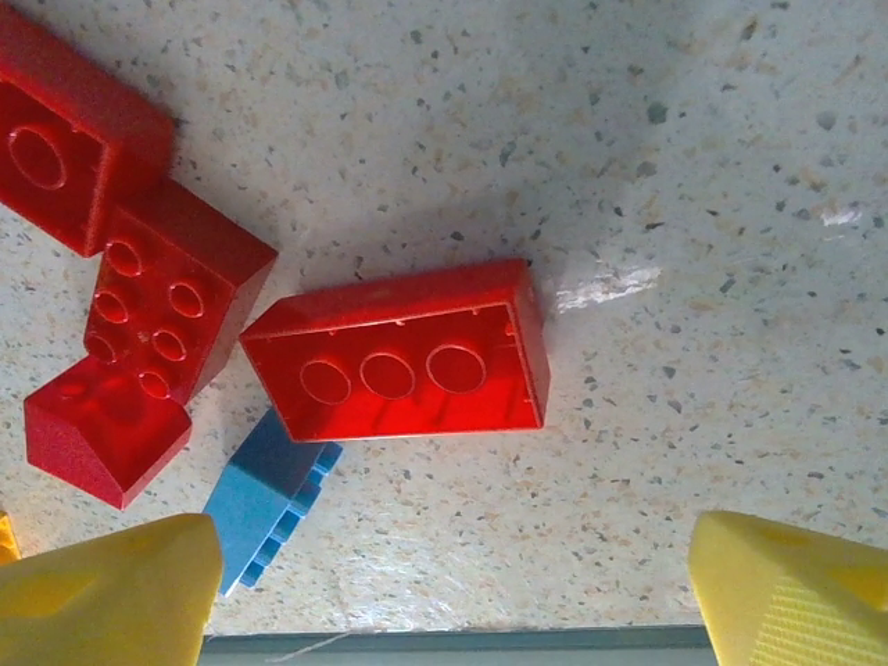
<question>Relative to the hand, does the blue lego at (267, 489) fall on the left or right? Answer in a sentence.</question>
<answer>To bring the tool in line with the blue lego at (267, 489), nudge it left.</answer>
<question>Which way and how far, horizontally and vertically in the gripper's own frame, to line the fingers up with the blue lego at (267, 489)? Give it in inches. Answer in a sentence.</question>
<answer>Aligning the claw with the blue lego at (267, 489) in the end effector's frame takes 1.8 in to the left and 0.9 in down.</answer>
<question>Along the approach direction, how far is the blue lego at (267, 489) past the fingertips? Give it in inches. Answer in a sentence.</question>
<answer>Measured along the approach axis, the fingertips are short of the blue lego at (267, 489) by 1.5 in.</answer>
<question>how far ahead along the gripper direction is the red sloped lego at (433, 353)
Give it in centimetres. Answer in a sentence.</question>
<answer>Measured along the approach axis, the fingertips are short of the red sloped lego at (433, 353) by 3.2 cm.</answer>
